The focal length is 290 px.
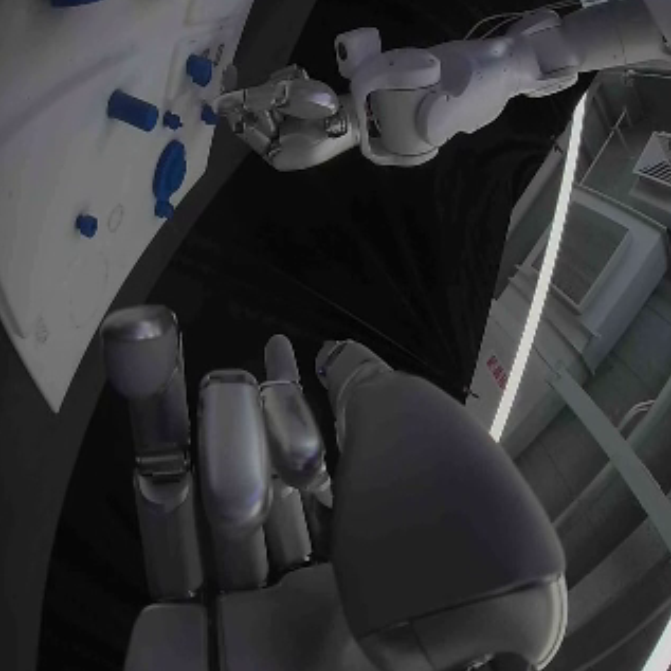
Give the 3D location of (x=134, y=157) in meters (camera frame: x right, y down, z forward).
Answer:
(-0.152, -0.113, 0.177)

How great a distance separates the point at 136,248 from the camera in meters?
0.25

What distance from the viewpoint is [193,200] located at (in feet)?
1.30

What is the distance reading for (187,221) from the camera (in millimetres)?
409

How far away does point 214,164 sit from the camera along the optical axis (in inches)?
16.70

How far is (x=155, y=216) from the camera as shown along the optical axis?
27.1cm

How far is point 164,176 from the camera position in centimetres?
23.2

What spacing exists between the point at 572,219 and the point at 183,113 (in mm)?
3026

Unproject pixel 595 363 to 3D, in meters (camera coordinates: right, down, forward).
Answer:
(2.220, 0.097, 1.827)

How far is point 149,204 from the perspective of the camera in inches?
9.51

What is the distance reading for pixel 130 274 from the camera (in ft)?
0.83

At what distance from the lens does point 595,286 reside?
1.76 m

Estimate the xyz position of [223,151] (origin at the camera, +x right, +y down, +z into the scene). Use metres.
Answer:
(-0.189, -0.252, 0.437)
